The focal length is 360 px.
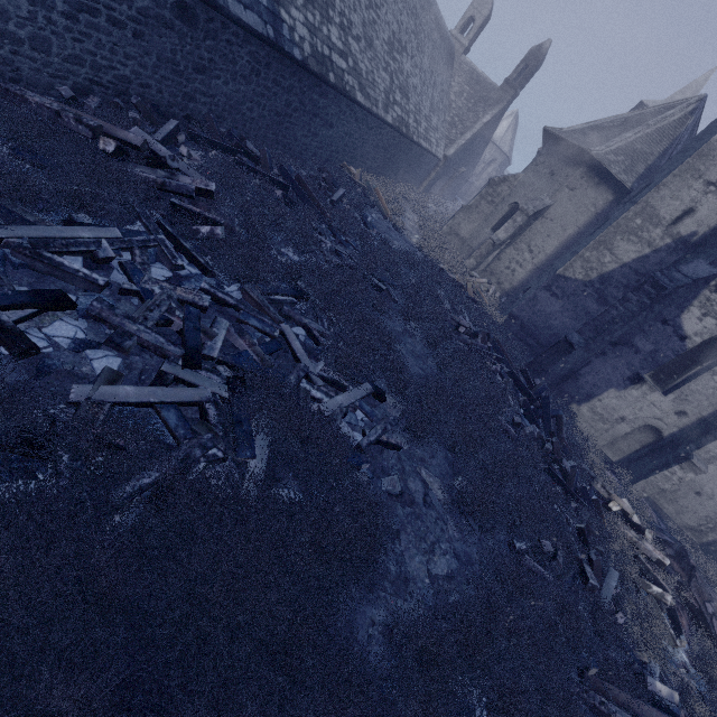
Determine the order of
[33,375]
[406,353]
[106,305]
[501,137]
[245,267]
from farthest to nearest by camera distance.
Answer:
[501,137]
[406,353]
[245,267]
[106,305]
[33,375]

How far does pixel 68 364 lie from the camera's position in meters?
3.75

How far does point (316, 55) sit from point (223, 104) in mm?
3494

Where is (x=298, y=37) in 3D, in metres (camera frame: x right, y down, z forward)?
(-1.62, -8.70, 9.72)

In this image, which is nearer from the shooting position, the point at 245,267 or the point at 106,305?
the point at 106,305

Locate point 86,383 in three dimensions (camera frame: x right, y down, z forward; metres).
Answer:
(-2.83, 0.26, 3.74)

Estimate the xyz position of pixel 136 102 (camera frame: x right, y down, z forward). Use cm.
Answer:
(-455, -523, 733)

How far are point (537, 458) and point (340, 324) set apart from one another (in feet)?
19.4

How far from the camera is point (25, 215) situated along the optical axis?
14.4 ft

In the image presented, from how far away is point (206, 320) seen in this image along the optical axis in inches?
214

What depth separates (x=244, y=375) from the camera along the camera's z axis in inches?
191

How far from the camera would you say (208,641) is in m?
2.74

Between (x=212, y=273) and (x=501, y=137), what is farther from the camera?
(x=501, y=137)

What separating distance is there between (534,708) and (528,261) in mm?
18120

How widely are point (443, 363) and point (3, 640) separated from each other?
845 centimetres

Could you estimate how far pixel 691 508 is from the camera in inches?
518

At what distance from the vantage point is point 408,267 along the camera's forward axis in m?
13.2

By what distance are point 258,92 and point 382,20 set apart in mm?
9874

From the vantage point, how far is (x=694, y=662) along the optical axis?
7344mm

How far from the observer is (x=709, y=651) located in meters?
7.88

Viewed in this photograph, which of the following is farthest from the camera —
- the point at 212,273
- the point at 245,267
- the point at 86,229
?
the point at 245,267

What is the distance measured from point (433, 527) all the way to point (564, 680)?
8.15ft

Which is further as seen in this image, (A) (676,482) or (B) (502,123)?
(B) (502,123)
